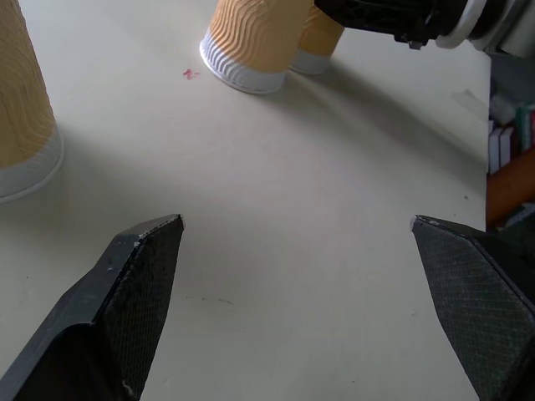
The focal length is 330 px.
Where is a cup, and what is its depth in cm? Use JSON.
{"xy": [249, 42], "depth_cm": 22.7}
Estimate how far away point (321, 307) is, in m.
0.179
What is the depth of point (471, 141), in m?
0.374
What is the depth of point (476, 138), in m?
0.384
